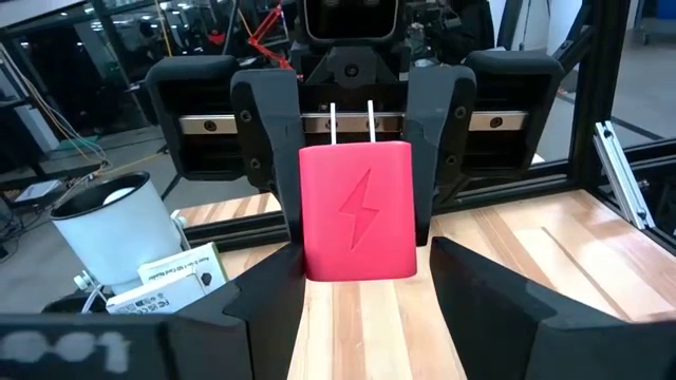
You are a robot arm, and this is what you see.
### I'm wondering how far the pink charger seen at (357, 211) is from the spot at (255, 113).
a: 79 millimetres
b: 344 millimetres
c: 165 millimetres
a

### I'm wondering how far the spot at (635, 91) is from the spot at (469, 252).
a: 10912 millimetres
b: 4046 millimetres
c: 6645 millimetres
b

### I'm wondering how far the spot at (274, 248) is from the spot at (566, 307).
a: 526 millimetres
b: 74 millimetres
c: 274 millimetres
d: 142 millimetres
a

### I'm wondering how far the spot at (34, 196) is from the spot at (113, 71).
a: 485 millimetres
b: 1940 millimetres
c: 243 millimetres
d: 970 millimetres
b

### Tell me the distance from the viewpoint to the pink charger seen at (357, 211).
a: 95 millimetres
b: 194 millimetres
a

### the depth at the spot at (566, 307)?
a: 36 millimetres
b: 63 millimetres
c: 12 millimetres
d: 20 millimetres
b

